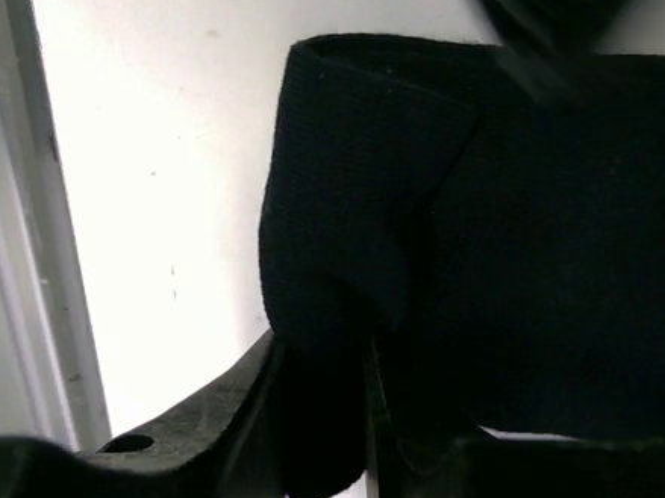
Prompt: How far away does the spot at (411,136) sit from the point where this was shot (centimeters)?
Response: 11.9cm

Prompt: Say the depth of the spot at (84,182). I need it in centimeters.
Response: 17.0cm

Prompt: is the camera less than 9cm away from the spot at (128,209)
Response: no

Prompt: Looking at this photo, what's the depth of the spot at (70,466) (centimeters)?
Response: 4.1cm

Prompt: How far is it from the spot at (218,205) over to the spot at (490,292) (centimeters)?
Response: 7.3cm

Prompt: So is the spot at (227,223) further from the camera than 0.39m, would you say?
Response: no

